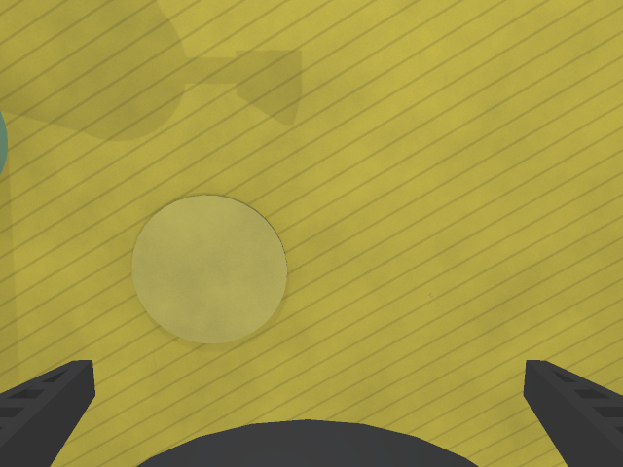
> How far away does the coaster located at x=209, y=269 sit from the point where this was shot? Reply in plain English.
The camera is separated from the coaster located at x=209, y=269 by 351 mm.
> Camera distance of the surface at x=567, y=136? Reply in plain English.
The estimated depth of the surface at x=567, y=136 from the camera is 341 mm.
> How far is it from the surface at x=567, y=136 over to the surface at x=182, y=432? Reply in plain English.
The Euclidean distance from the surface at x=567, y=136 to the surface at x=182, y=432 measures 304 mm.
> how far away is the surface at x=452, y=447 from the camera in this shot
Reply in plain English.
The camera's distance to the surface at x=452, y=447 comes out to 387 mm.
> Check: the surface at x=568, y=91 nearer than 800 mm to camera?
yes
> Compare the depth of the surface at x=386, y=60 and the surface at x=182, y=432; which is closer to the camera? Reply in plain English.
Of the surface at x=386, y=60 and the surface at x=182, y=432, the one in front from the camera's view is the surface at x=386, y=60.
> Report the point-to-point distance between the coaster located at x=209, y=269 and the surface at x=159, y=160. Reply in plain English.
In the real scene, the coaster located at x=209, y=269 and the surface at x=159, y=160 are separated by 71 mm, point to point.
